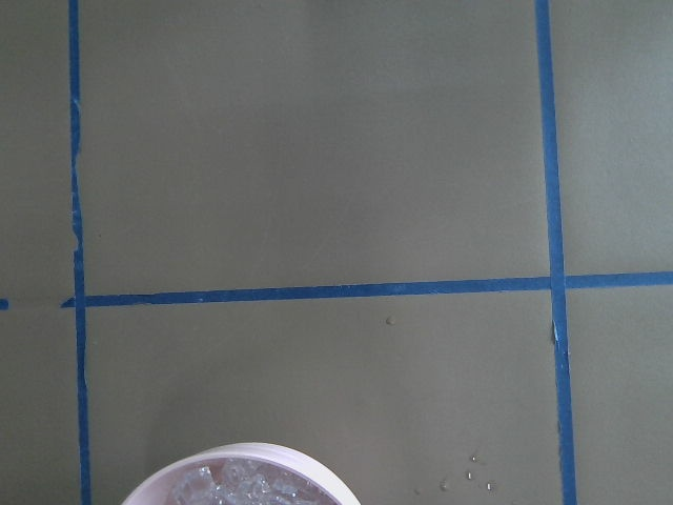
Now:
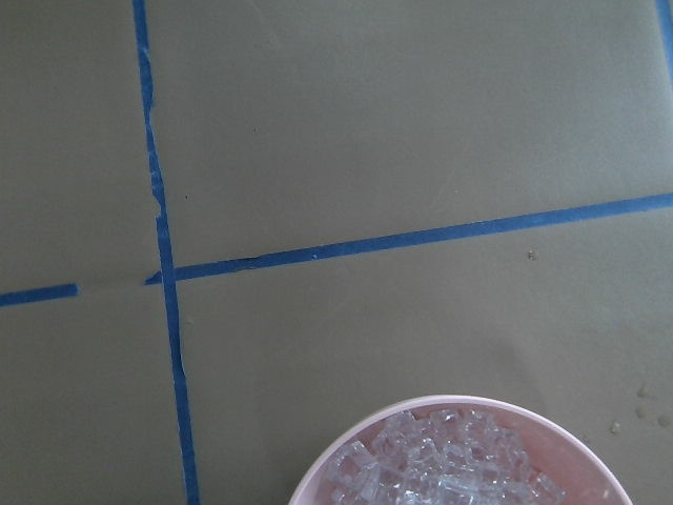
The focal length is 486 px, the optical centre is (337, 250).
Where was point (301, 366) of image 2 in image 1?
[181, 393]
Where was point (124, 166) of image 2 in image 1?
[52, 203]
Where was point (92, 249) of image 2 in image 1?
[22, 272]
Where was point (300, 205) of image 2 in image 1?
[193, 253]
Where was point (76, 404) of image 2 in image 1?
[2, 399]
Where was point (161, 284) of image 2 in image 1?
[73, 308]
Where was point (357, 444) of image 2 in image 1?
[203, 470]
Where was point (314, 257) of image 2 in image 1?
[201, 300]
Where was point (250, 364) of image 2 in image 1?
[140, 385]
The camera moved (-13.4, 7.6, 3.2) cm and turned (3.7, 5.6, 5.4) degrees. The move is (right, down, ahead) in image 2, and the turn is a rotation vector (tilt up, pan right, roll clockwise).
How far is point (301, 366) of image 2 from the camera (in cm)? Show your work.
In image 1: (181, 393)
Lens distortion: small
Corrected for the turn = (181, 393) rotated by (-3.7, -5.6, -5.4) degrees = (139, 451)
Parallax in x = 139 − 301 = -162 px
Pixels from centre = 139 − 337 = -198 px
Depth = (focal length × move right − pixels from centre × move ahead) / parallax = (486 × (-13.4) − (-198) × 3.2) / (-162) = (-6512.4 − (-633.6)) / (-162) = -5878.8 / (-162) = 36.3 cm
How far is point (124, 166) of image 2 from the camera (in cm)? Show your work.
In image 1: (52, 203)
Lens distortion: small
Corrected for the turn = (52, 203) rotated by (-3.7, -5.6, -5.4) degrees = (-17, 263)
Parallax in x = -17 − 124 = -141 px
Pixels from centre = -17 − 337 = -354 px
Depth = (focal length × move right − pixels from centre × move ahead) / parallax = (486 × (-13.4) − (-354) × 3.2) / (-141) = (-6512.4 − (-1132.8)) / (-141) = -5379.6 / (-141) = 38.2 cm
